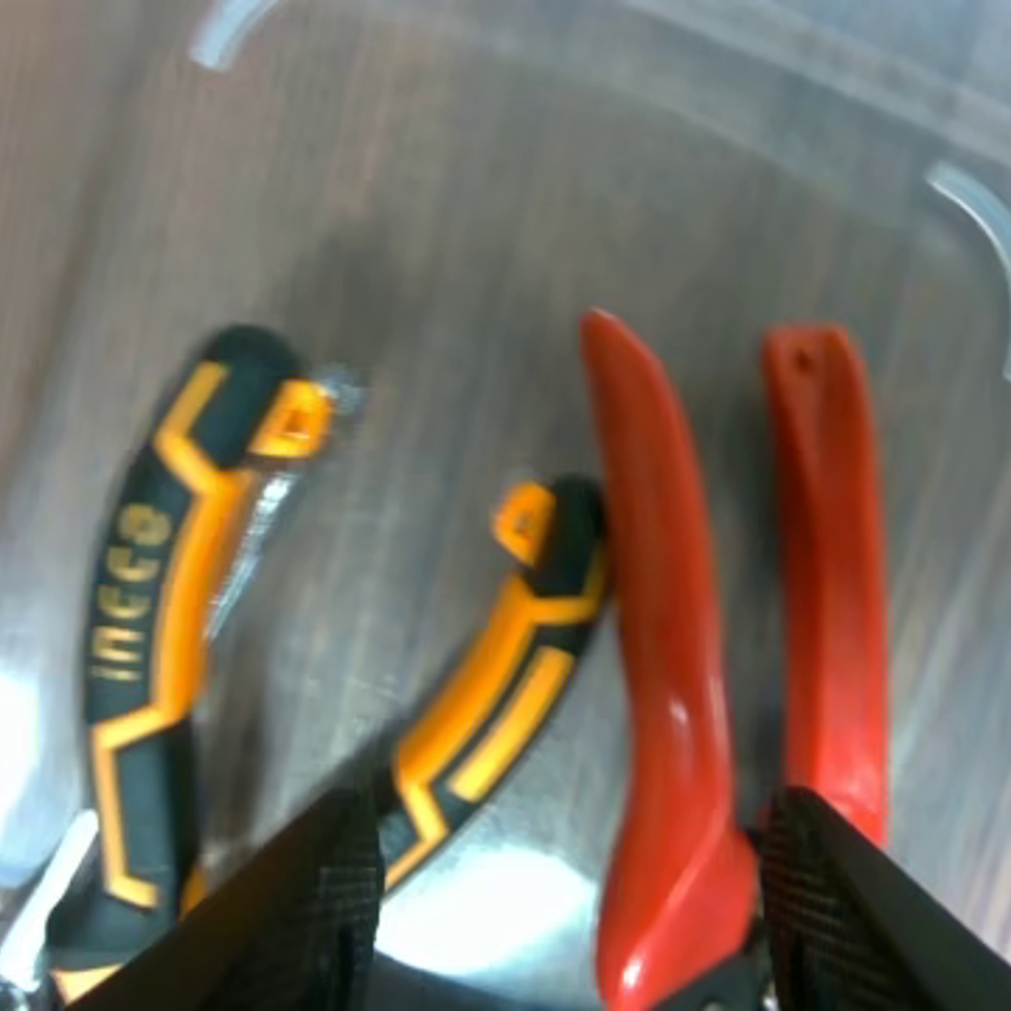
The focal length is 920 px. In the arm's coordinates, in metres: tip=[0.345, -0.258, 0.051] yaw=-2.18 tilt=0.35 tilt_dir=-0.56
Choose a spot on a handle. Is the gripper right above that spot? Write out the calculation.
Handle: pixel (461, 745)
Where the gripper would land: (579, 703)
Offset right in the image ≈ -0.017 m
Offset up in the image ≈ -0.006 m
Image right, in the arm's axes = (cos(yaw), sin(yaw)) = (cos(-2.18), sin(-2.18)) = (-0.572, -0.820)
Image up, in the arm's axes = (-sin(yaw), cos(yaw)) = (0.820, -0.572)
Move = offset right × image right + offset up × image up = -0.017 × (-0.572, -0.820) + (-0.006) × (0.820, -0.572) = (0.005, 0.017) m
New position = tip + move = (0.345, -0.258) + (0.005, 0.017) = (0.350, -0.241) m
Length of the move = √(0.005² + 0.017²) = 0.018 m
Lined up (within 0.02 m)? 0.018 < 0.02, so yes
